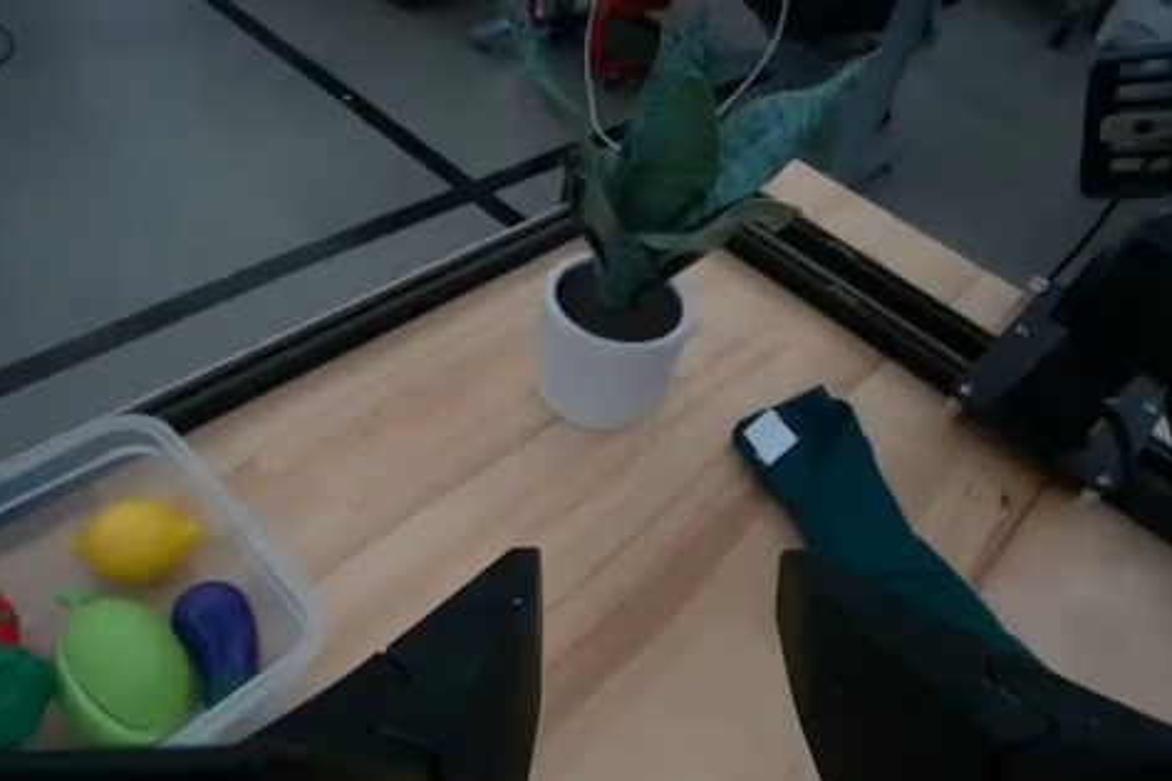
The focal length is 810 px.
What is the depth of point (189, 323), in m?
1.72
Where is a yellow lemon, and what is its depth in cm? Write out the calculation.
Pixel: (135, 544)
Edges: (107, 508), (171, 573)
Apparent span = sqrt((171 - 107)^2 + (573 - 508)^2) = 91 px
Physical span: about 4.4 cm
Depth = focal length * physical span / apparent span = 810 * 4.4 / 91 = 39.2 cm
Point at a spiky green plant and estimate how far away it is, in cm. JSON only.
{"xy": [665, 189], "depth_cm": 42.2}
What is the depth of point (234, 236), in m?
1.93
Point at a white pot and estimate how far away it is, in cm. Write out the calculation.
Pixel: (603, 375)
Edges: (545, 328), (672, 371)
Apparent span = sqrt((672 - 545)^2 + (371 - 328)^2) = 134 px
Physical span: about 8.5 cm
Depth = focal length * physical span / apparent span = 810 * 8.5 / 134 = 51.4 cm
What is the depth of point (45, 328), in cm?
164.4
